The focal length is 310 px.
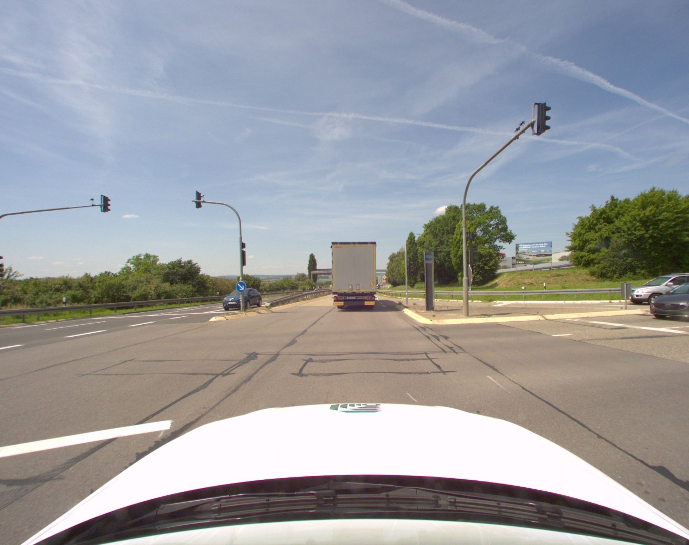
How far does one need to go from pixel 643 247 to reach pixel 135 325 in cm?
4314

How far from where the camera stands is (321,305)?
23.9 meters

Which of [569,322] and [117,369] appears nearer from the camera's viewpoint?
[117,369]

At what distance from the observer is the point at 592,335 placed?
8.75 meters

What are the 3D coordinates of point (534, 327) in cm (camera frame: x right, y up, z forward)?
(646, -187, 1037)

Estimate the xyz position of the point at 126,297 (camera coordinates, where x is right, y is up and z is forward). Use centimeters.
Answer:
(-2343, -271, 3390)

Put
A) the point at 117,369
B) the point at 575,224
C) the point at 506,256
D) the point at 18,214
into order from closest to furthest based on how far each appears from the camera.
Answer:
1. the point at 117,369
2. the point at 18,214
3. the point at 575,224
4. the point at 506,256

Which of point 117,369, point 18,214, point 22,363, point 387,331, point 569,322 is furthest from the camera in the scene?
point 18,214

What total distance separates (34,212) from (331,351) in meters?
19.8

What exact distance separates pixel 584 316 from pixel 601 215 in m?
29.4

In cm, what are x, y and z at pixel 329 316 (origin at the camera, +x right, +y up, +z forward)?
(-71, -214, 1524)

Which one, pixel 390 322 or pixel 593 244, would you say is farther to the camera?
pixel 593 244

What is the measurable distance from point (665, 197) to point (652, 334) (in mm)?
32102

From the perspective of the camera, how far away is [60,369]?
5995mm

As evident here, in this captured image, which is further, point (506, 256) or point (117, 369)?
point (506, 256)

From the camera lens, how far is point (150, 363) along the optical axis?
634 cm

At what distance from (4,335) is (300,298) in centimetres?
1990

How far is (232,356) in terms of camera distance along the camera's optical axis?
6844mm

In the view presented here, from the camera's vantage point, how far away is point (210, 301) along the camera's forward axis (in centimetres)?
4017

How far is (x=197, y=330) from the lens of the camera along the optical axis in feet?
36.4

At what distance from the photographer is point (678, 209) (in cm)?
2871

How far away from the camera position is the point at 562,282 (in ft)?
105

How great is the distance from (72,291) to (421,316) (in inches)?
1257
